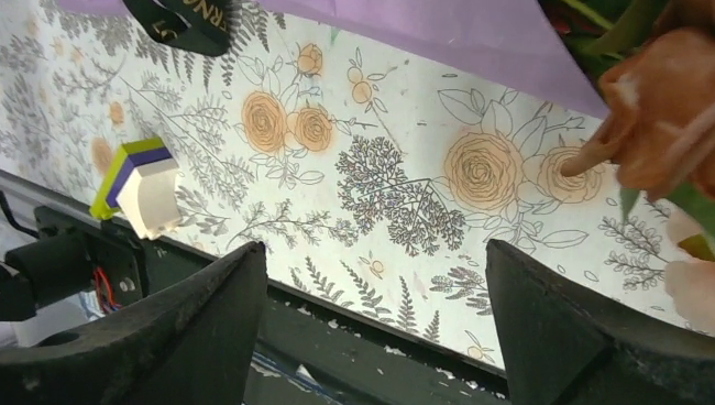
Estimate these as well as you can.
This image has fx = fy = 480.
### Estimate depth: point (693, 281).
I'd estimate 17.6cm.

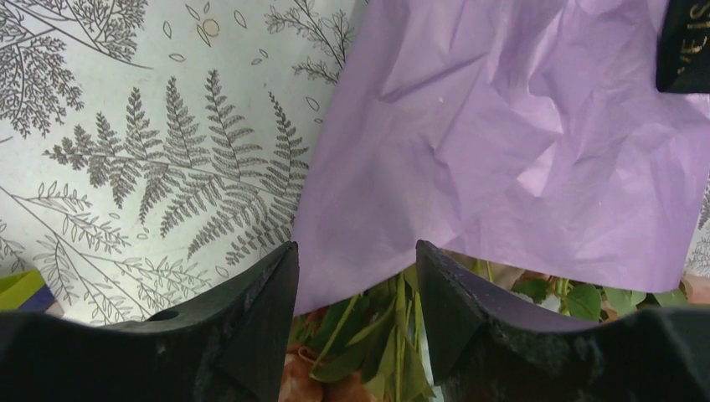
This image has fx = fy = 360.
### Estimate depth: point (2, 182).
I'd estimate 17.2cm.

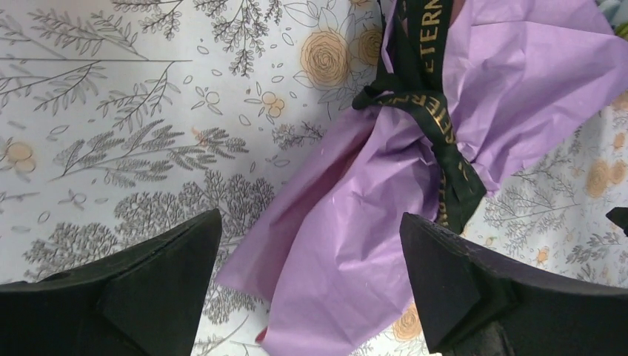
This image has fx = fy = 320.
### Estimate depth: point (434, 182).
I'd estimate 21.4cm.

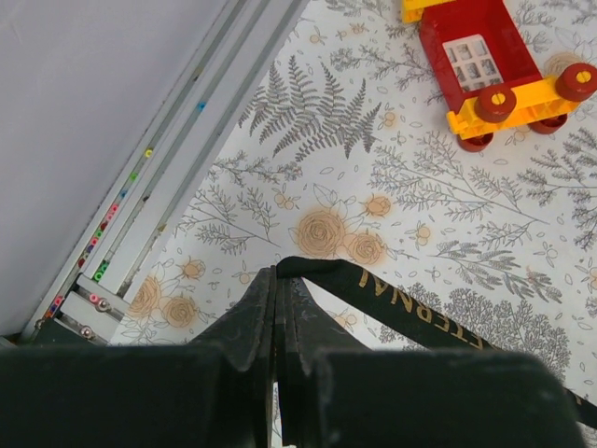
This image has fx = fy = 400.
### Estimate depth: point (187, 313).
I'd estimate 34.8cm.

